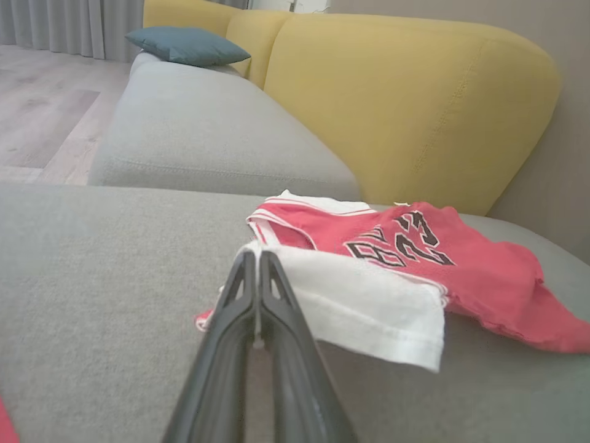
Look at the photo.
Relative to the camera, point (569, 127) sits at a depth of 27 inches.
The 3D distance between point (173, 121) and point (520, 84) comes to 27 inches.
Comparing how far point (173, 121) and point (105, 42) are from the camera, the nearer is point (173, 121).
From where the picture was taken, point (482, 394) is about 9 inches away.
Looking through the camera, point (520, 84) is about 24 inches away.
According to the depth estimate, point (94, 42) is 109 inches from the camera.
